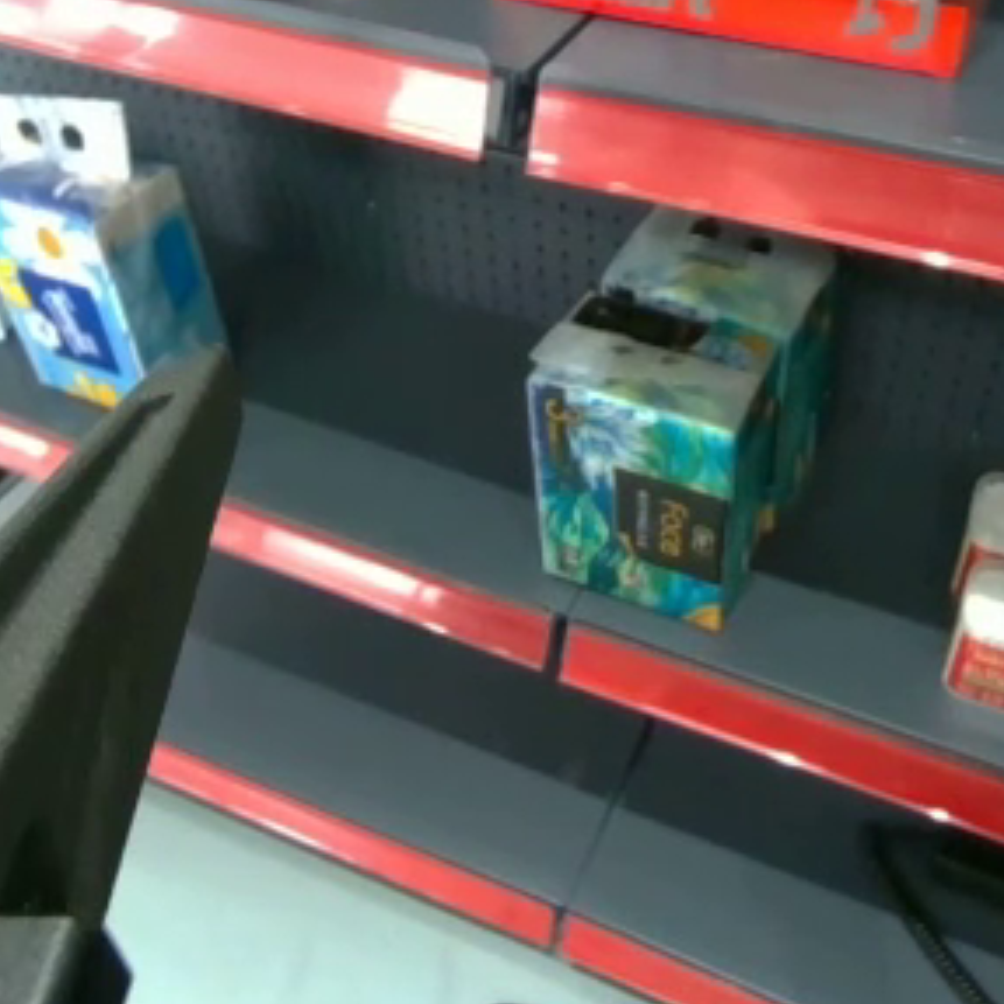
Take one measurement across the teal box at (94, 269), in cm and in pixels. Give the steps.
Actual size ~ 14.7 cm
Opposite edges: (7, 307), (191, 229)
Size in pixels = sqrt((191 - 7)**2 + (307 - 229)**2) = 200 px
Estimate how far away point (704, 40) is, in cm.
53.4
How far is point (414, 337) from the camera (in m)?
0.943
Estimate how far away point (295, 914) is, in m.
1.012
